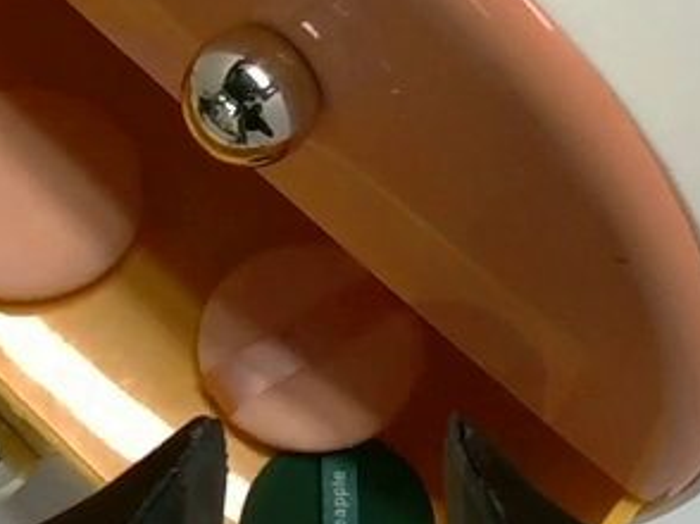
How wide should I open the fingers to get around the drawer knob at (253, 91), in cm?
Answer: around 2.2 cm
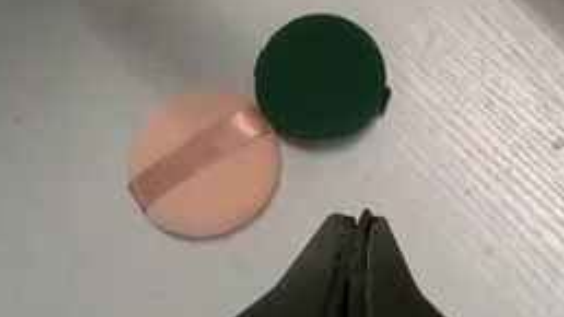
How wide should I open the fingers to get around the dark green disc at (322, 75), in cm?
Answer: around 5.0 cm
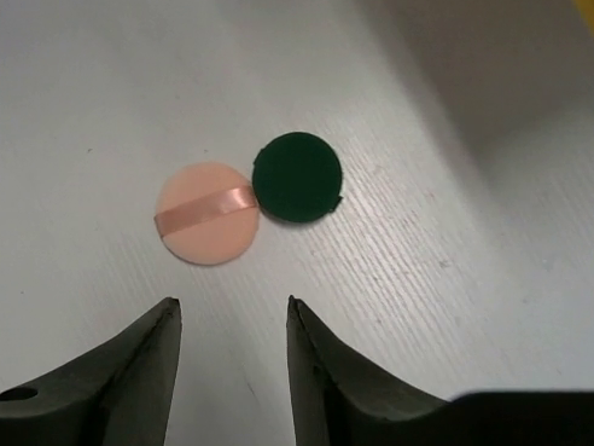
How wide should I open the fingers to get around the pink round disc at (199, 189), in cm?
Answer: around 5.6 cm
